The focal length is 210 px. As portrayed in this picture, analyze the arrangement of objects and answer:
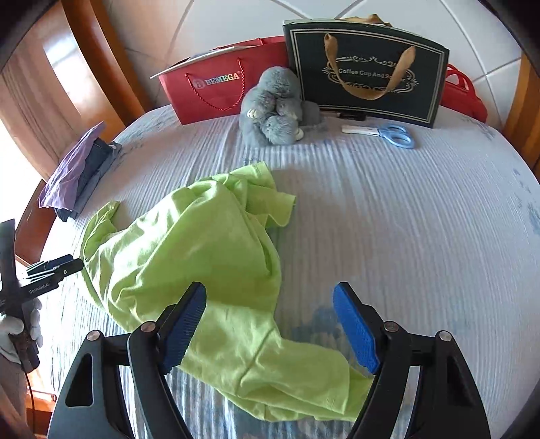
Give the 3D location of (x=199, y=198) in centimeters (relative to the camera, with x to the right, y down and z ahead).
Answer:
(-6.8, -3.0, 19.7)

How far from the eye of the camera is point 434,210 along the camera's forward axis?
0.669 feet

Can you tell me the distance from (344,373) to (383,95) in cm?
38.6

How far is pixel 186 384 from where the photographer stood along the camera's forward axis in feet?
0.528

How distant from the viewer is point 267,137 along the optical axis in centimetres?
29.7

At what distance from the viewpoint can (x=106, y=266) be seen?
0.697ft

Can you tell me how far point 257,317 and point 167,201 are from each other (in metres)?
0.152

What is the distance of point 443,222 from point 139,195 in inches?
18.88

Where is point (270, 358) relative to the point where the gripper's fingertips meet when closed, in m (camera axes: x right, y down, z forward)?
(0.000, 0.060, 0.004)

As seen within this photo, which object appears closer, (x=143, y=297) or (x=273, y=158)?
(x=143, y=297)

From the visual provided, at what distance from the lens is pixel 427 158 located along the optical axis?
24.7 centimetres

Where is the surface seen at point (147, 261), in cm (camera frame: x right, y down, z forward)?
(-11.4, 3.1, 17.1)

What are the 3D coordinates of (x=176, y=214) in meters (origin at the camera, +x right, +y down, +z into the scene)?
(-0.090, -0.014, 0.189)

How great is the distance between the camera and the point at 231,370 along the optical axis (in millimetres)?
137

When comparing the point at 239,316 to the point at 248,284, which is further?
the point at 248,284

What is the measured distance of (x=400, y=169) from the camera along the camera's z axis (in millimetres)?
245

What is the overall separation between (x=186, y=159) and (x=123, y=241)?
0.195m

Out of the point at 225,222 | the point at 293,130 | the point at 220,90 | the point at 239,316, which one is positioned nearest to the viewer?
the point at 239,316

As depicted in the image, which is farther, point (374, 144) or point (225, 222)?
point (374, 144)

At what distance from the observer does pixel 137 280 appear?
172 mm

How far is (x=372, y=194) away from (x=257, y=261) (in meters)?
0.165

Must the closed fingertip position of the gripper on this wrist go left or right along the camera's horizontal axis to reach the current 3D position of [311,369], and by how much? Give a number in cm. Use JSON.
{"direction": "right", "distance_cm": 3.2}

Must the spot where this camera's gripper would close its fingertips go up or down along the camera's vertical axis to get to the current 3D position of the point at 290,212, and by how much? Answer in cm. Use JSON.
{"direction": "up", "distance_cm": 5.5}

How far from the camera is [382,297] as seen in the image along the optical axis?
0.174 m

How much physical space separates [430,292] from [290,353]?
0.157 meters

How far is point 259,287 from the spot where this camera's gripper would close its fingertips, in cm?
6.6

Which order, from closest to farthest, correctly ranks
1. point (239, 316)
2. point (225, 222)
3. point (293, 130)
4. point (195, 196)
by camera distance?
point (239, 316) < point (225, 222) < point (195, 196) < point (293, 130)
